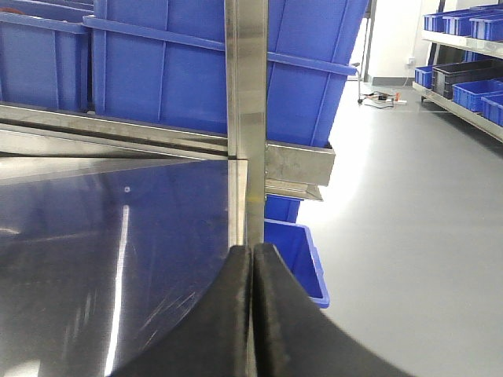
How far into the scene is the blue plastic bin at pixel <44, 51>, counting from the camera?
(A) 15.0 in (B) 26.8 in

B

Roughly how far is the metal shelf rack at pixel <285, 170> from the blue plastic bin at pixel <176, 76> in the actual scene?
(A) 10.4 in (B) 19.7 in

A

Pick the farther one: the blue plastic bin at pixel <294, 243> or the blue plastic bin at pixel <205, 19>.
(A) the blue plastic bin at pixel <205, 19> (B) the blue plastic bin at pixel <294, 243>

B

